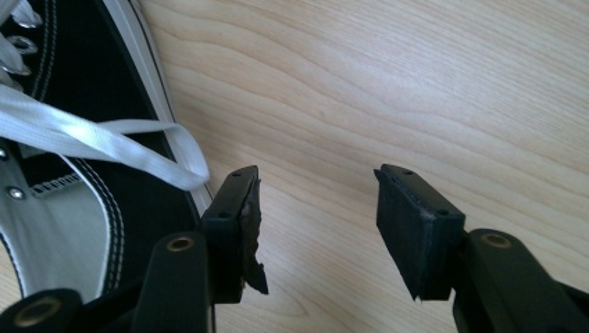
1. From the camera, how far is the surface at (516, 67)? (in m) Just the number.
0.157
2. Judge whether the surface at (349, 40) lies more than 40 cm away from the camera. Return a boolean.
false
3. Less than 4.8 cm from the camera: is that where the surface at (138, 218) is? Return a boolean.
false
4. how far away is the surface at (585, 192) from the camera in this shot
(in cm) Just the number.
15.1
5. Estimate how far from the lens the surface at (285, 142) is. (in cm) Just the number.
16.9
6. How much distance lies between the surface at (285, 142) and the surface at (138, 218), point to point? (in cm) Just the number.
8.3
